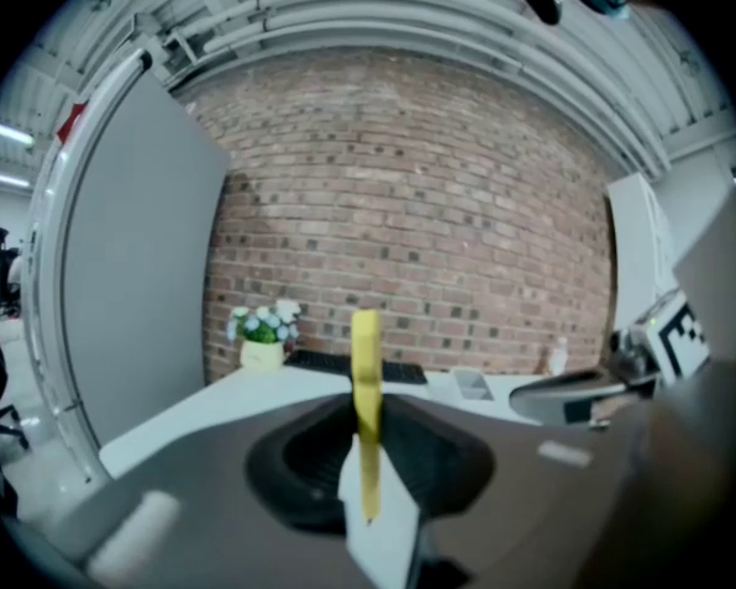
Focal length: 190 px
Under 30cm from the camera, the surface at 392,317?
nope

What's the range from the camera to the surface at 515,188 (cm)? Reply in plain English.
Along the camera's viewing axis, the surface at 515,188 is 62.2cm out.

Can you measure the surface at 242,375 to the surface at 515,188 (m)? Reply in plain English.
The surface at 515,188 lies at a distance from the surface at 242,375 of about 1.189m.

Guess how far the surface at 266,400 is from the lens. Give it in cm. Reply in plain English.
The surface at 266,400 has a depth from the camera of 33.0cm.

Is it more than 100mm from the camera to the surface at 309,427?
nope

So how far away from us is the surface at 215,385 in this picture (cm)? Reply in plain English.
The distance from the camera to the surface at 215,385 is 32.5cm.

